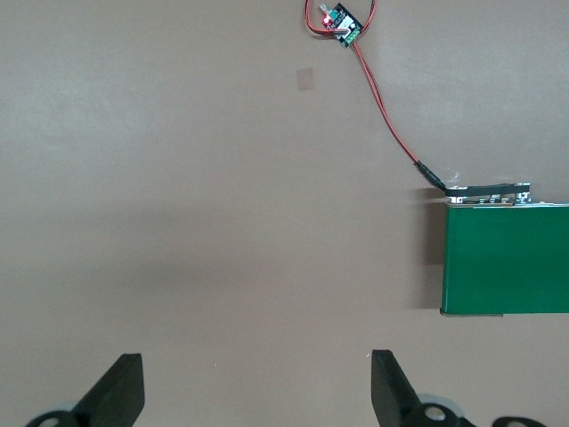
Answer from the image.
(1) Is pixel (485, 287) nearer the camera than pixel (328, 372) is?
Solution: Yes.
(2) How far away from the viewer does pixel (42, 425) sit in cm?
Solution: 10.1 cm.
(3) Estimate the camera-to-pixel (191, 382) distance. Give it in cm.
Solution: 64.3 cm.
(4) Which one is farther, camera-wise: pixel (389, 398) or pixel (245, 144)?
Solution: Pixel (245, 144).
